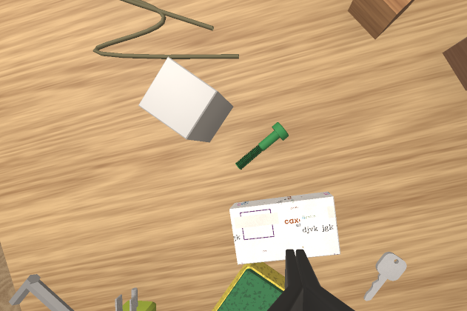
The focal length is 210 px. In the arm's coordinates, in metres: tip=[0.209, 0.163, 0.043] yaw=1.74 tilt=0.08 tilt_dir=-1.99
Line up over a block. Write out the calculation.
Block: at (186, 103)
Going straight down, the gripper lands at: (290, 234)
Error right in the picture ≈ -0.072 m
Error up in the picture ≈ 0.096 m
Picture right, in the arm's axes = (cos(yaw), sin(yaw)) = (cos(1.74), sin(1.74)) = (-0.168, 0.986)
Picture up, in the arm's axes = (-sin(yaw), cos(yaw)) = (-0.986, -0.168)
Move = error right × picture right + error up × picture up = -0.072 × (-0.168, 0.986) + 0.096 × (-0.986, -0.168) = (-0.083, -0.087) m
New position = tip + move = (0.209, 0.163) + (-0.083, -0.087) = (0.126, 0.076) m
Distance to move = √((-0.083)² + (-0.087)²) = 0.120 m
Lined up before the move (within 0.02 m)? 0.120 ≥ 0.02, so no
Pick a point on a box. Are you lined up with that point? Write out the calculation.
Box: at (285, 227)
Going straight down, the gripper lands at: (290, 234)
Error right in the picture ≈ -0.004 m
Error up in the picture ≈ 0.006 m
Picture right, in the arm's axes = (cos(yaw), sin(yaw)) = (cos(1.74), sin(1.74)) = (-0.168, 0.986)
Picture up, in the arm's axes = (-sin(yaw), cos(yaw)) = (-0.986, -0.168)
Move = error right × picture right + error up × picture up = -0.004 × (-0.168, 0.986) + 0.006 × (-0.986, -0.168) = (-0.005, -0.005) m
New position = tip + move = (0.209, 0.163) + (-0.005, -0.005) = (0.204, 0.158) m
Distance to move = √((-0.005)² + (-0.005)²) = 0.007 m
Lined up (within 0.02 m)? 0.007 < 0.02, so yes
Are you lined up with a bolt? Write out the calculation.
Bolt: at (263, 145)
Going straight down, the gripper lands at: (290, 234)
Error right in the picture ≈ -0.022 m
Error up in the picture ≈ 0.071 m
Picture right, in the arm's axes = (cos(yaw), sin(yaw)) = (cos(1.74), sin(1.74)) = (-0.168, 0.986)
Picture up, in the arm's axes = (-sin(yaw), cos(yaw)) = (-0.986, -0.168)
Move = error right × picture right + error up × picture up = -0.022 × (-0.168, 0.986) + 0.071 × (-0.986, -0.168) = (-0.066, -0.034) m
New position = tip + move = (0.209, 0.163) + (-0.066, -0.034) = (0.143, 0.129) m
Distance to move = √((-0.066)² + (-0.034)²) = 0.074 m
Lined up (within 0.02 m)? 0.074 ≥ 0.02, so no
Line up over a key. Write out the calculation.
Key: at (386, 272)
Going straight down, the gripper lands at: (290, 234)
Error right in the picture ≈ 0.085 m
Error up in the picture ≈ -0.038 m
Picture right, in the arm's axes = (cos(yaw), sin(yaw)) = (cos(1.74), sin(1.74)) = (-0.168, 0.986)
Picture up, in the arm's axes = (-sin(yaw), cos(yaw)) = (-0.986, -0.168)
Move = error right × picture right + error up × picture up = 0.085 × (-0.168, 0.986) + (-0.038) × (-0.986, -0.168) = (0.023, 0.090) m
New position = tip + move = (0.209, 0.163) + (0.023, 0.090) = (0.232, 0.253) m
Distance to move = √(0.023² + 0.090²) = 0.093 m
Lined up before the move (within 0.02 m)? 0.093 ≥ 0.02, so no
